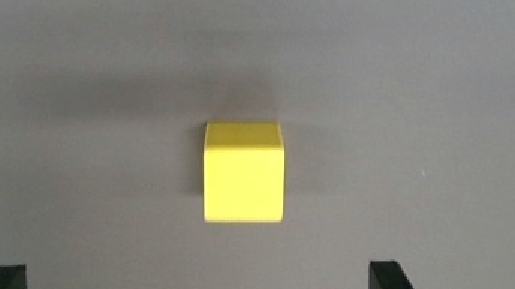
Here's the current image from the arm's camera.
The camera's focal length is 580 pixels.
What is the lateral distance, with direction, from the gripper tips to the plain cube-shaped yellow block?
Right: 1.7 cm.
